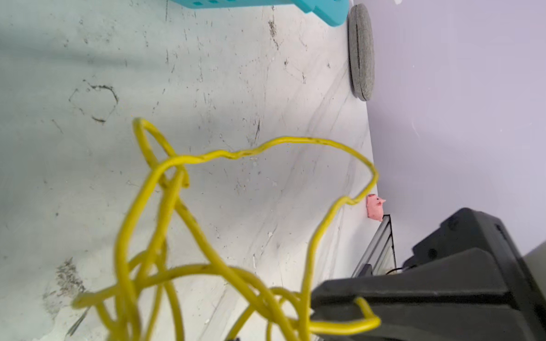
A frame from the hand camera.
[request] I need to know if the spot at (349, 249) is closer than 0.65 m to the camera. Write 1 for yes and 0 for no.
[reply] 1
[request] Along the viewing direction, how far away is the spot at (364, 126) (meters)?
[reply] Approximately 0.612 m
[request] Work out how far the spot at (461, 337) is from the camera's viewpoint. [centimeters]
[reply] Approximately 11.1 cm
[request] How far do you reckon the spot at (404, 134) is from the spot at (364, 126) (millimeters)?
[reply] Approximately 124 mm
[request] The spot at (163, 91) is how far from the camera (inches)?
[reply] Approximately 8.0 in
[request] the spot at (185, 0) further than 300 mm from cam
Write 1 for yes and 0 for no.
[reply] 0
